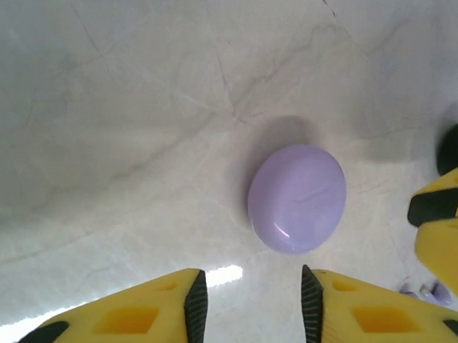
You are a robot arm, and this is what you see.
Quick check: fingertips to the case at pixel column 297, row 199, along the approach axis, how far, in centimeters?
4.8

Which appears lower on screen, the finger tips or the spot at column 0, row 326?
the spot at column 0, row 326

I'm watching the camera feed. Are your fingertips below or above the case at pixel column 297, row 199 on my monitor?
below

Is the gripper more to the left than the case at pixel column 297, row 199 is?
yes

